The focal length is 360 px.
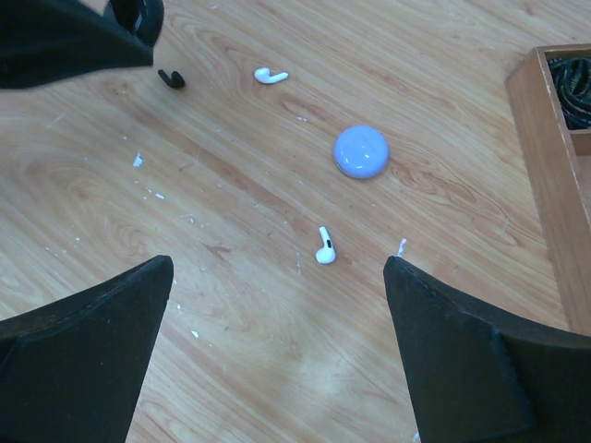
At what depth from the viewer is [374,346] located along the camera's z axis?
0.293 metres

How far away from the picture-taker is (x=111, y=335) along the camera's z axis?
10.1 cm

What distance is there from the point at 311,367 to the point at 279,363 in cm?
2.6

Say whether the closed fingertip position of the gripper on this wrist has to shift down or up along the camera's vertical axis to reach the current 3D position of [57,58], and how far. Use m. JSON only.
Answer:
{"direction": "up", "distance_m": 0.104}

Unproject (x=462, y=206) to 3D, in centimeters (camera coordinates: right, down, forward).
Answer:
(15.6, -1.2, 32.9)

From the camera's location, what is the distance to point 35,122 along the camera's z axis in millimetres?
342

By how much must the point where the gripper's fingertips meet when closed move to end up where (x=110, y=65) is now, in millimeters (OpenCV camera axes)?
(-97, -107, 53)

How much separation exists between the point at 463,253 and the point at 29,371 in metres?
0.320

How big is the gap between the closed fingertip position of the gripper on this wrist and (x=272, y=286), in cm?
16.0

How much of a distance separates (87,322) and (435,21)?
1.428 feet

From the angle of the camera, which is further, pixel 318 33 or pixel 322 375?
pixel 318 33

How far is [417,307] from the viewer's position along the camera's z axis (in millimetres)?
113

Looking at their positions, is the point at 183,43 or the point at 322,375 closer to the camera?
the point at 322,375

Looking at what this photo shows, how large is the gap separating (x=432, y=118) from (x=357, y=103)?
0.075 metres

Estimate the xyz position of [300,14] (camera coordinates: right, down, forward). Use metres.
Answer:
(0.008, -0.221, 0.385)

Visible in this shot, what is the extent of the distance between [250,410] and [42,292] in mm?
198

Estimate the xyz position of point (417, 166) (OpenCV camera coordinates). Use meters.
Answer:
(0.118, -0.050, 0.339)

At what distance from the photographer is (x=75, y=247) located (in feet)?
1.014

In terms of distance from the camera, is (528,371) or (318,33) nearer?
(528,371)

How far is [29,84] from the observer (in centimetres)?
18.7

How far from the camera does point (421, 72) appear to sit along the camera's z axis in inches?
14.51

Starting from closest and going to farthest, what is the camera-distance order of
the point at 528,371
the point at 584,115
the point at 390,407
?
the point at 528,371, the point at 390,407, the point at 584,115

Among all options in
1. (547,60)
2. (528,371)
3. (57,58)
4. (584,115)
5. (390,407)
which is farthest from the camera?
(547,60)

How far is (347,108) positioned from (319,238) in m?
0.135

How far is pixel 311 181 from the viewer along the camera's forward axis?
0.332 metres

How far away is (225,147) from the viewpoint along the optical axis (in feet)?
1.113

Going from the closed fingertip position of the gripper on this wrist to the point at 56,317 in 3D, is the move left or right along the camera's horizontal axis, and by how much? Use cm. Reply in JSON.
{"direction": "left", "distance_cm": 4.9}
